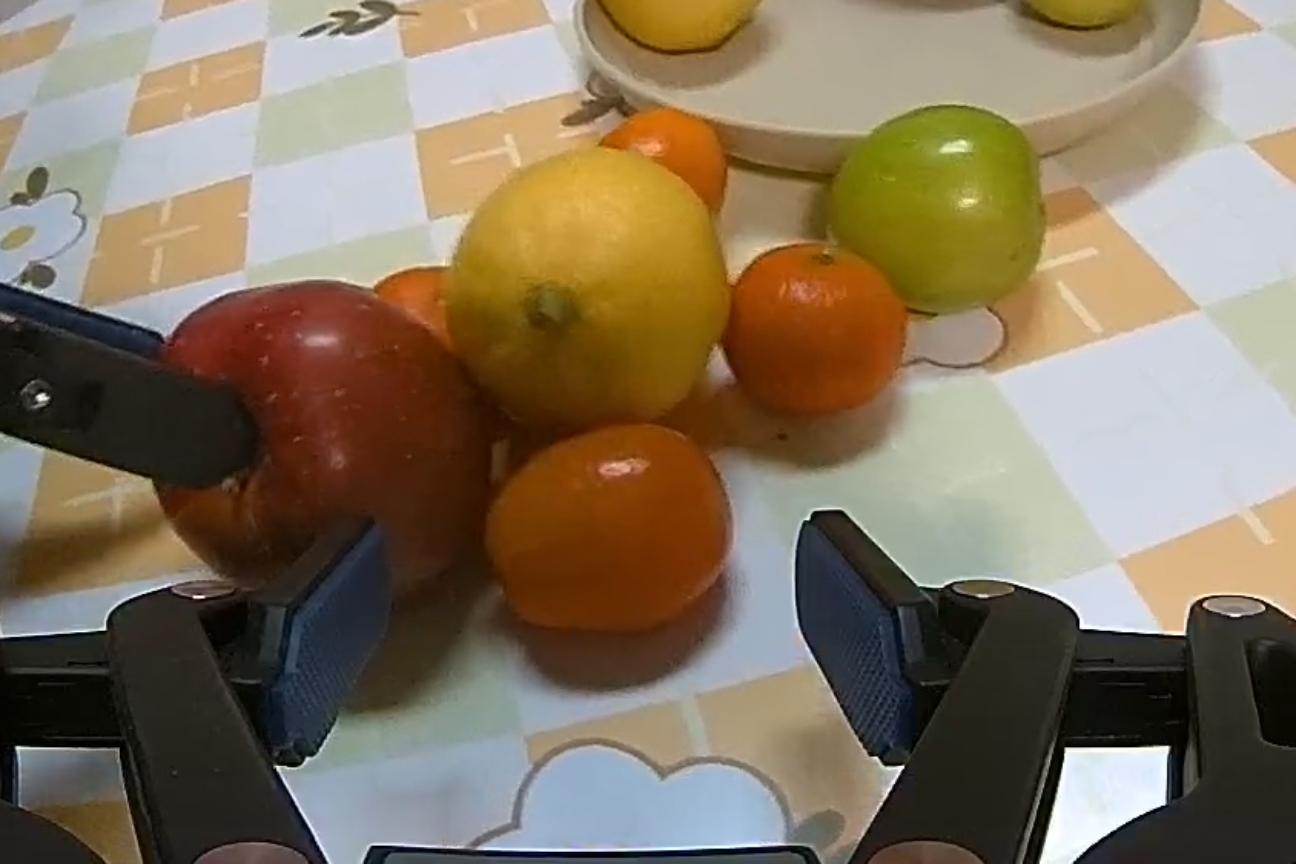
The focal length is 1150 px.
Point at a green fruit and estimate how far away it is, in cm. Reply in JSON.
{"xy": [937, 201], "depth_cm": 22.4}
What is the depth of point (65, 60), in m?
0.480
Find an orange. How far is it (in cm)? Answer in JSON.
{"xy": [605, 534], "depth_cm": 18.4}
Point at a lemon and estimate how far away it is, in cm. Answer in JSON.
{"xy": [587, 278], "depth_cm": 19.0}
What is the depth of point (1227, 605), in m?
0.089
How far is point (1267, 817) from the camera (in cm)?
5.4
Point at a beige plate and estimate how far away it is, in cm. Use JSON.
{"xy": [843, 49], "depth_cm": 34.7}
